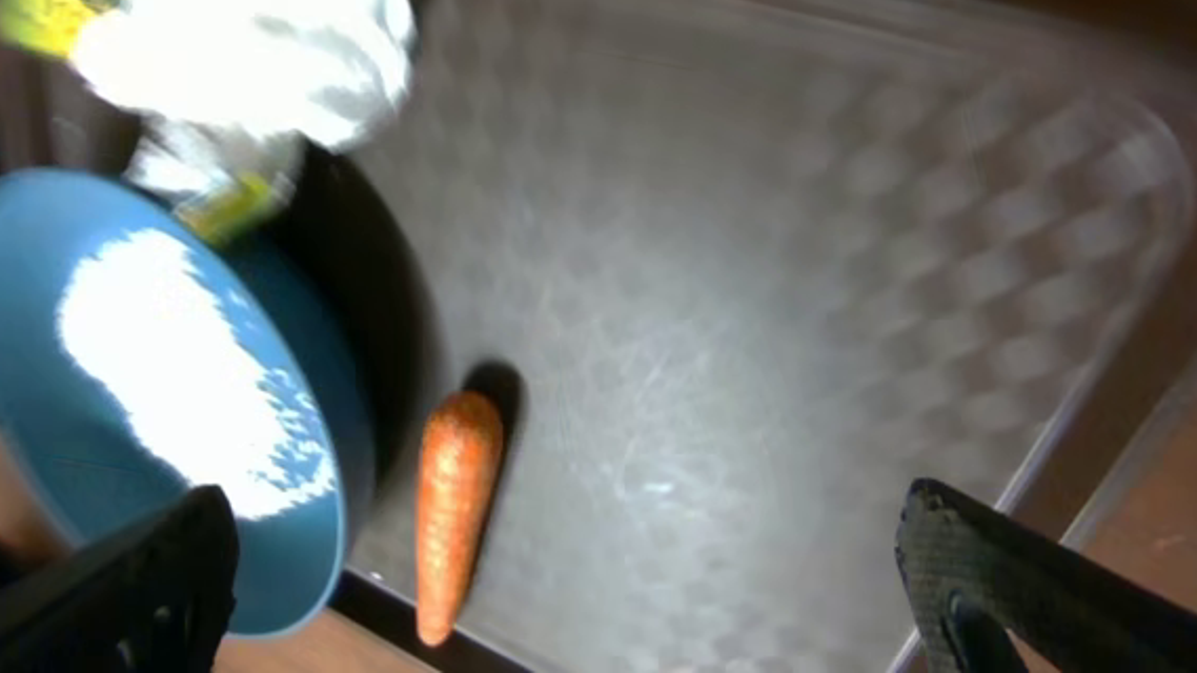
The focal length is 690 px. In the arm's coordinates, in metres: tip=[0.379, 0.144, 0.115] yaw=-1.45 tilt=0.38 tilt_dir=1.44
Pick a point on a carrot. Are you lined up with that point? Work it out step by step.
Carrot: pixel (461, 440)
Going straight down, the gripper lands at: (705, 279)
Offset right in the image: about -0.073 m
Offset up in the image: about -0.060 m
Image right, in the arm's axes = (cos(yaw), sin(yaw)) = (cos(-1.45), sin(-1.45)) = (0.121, -0.993)
Image up, in the arm's axes = (-sin(yaw), cos(yaw)) = (0.993, 0.121)
Move = offset right * image right + offset up * image up = -0.073 * (0.121, -0.993) + (-0.060) * (0.993, 0.121) = (-0.068, 0.065) m
Target = tip + move = (0.379, 0.144) + (-0.068, 0.065) = (0.311, 0.209) m
Length of the move = sqrt((-0.068)^2 + 0.065^2) = 0.094 m
Lined up (within 0.02 m)? 0.094 >= 0.02, so no
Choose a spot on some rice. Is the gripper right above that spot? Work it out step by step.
Rice: pixel (144, 327)
Going straight down, the gripper lands at: (705, 279)
Offset right in the image: about -0.248 m
Offset up in the image: about -0.053 m
Image right, in the arm's axes = (cos(yaw), sin(yaw)) = (cos(-1.45), sin(-1.45)) = (0.121, -0.993)
Image up, in the arm's axes = (-sin(yaw), cos(yaw)) = (0.993, 0.121)
Move = offset right * image right + offset up * image up = -0.248 * (0.121, -0.993) + (-0.053) * (0.993, 0.121) = (-0.083, 0.240) m
Target = tip + move = (0.379, 0.144) + (-0.083, 0.240) = (0.296, 0.384) m
Length of the move = sqrt((-0.083)^2 + 0.240^2) = 0.254 m
Lined up (within 0.02 m)? 0.254 >= 0.02, so no
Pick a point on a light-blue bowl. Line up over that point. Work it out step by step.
Light-blue bowl: pixel (41, 221)
Going straight down, the gripper lands at: (705, 279)
Offset right in the image: about -0.258 m
Offset up in the image: about 0.001 m
Image right, in the arm's axes = (cos(yaw), sin(yaw)) = (cos(-1.45), sin(-1.45)) = (0.121, -0.993)
Image up, in the arm's axes = (-sin(yaw), cos(yaw)) = (0.993, 0.121)
Move = offset right * image right + offset up * image up = -0.258 * (0.121, -0.993) + 0.001 * (0.993, 0.121) = (-0.030, 0.256) m
Target = tip + move = (0.379, 0.144) + (-0.030, 0.256) = (0.349, 0.400) m
Length of the move = sqrt((-0.030)^2 + 0.256^2) = 0.258 m
Lined up before the move (within 0.02 m)? 0.258 >= 0.02, so no
